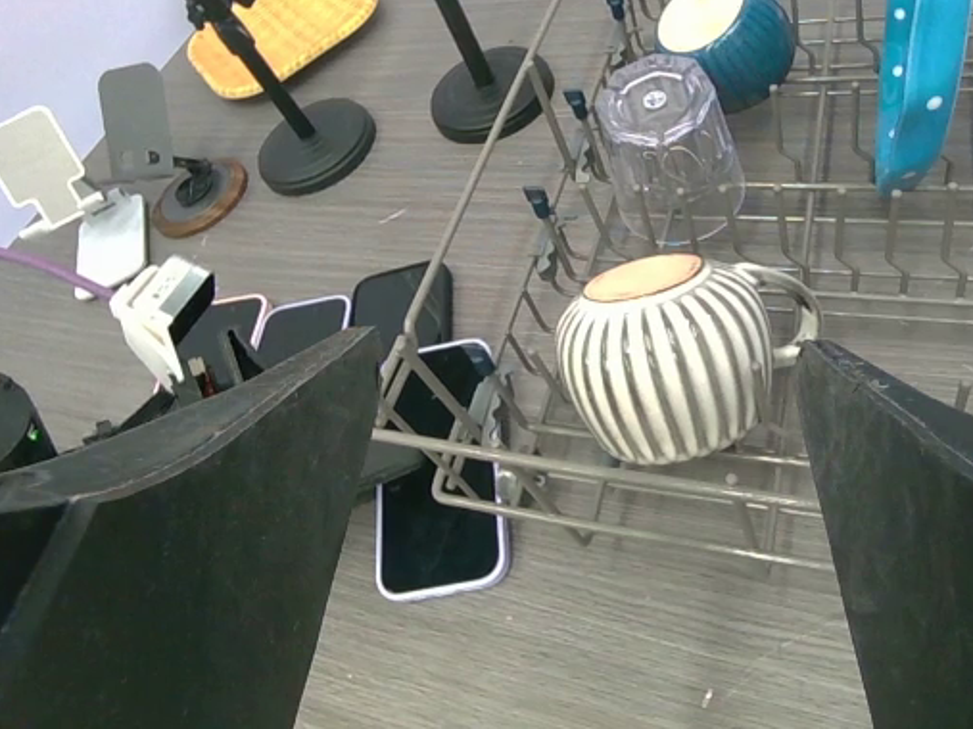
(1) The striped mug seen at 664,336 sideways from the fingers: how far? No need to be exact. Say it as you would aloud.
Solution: Right: thirty millimetres
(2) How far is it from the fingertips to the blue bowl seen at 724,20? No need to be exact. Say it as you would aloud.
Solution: Three hundred fifty-seven millimetres
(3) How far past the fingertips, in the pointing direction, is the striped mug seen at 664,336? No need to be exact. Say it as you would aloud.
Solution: Ninety-seven millimetres
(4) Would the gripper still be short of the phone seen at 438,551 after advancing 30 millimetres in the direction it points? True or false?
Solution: True
